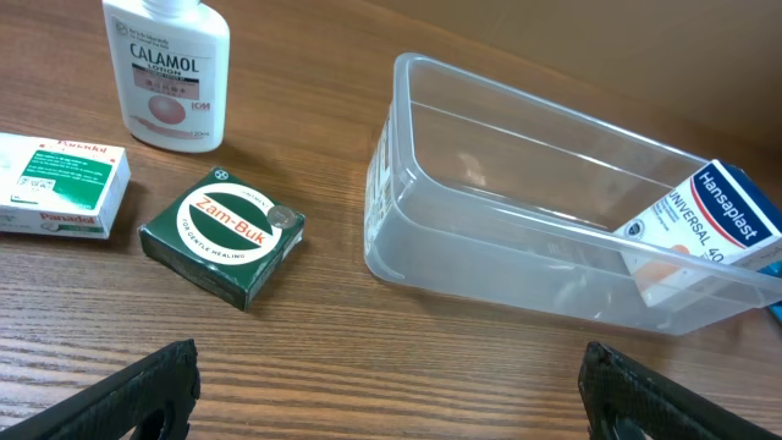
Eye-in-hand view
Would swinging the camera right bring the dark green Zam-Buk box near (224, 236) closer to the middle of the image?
No.
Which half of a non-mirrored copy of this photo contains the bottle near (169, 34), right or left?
Left.
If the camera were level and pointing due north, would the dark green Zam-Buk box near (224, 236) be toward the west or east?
West.
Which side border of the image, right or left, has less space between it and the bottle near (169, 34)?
Left.
